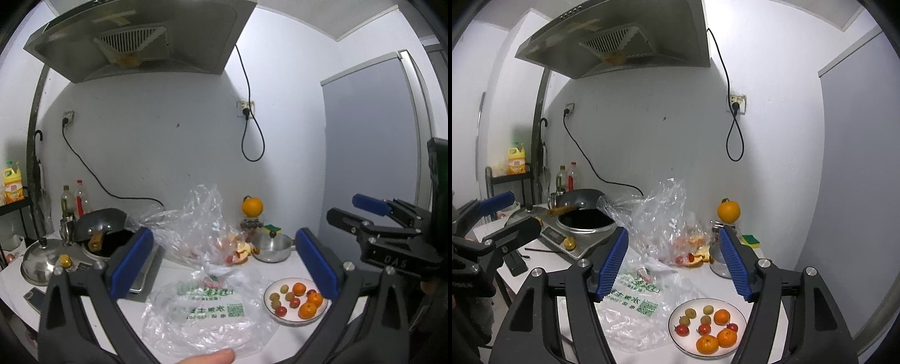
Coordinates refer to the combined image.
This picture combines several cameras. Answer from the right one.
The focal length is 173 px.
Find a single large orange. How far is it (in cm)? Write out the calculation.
Position in the image: (729, 211)
Endpoints: (722, 222), (734, 201)
Span in the image = √((734 - 722)² + (222 - 201)²) = 24 px
Real span ≈ 9.6 cm
Depth = focal length × real span / span in the image = 173 × 9.6 / 24 = 69.2 cm
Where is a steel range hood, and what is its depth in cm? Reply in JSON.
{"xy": [620, 42], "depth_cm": 53.0}
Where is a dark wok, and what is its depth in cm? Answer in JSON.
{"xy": [590, 198], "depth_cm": 67.0}
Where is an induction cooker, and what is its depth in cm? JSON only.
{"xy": [572, 241], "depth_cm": 43.4}
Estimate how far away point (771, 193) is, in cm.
70.7
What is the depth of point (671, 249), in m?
0.533
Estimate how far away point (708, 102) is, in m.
0.724
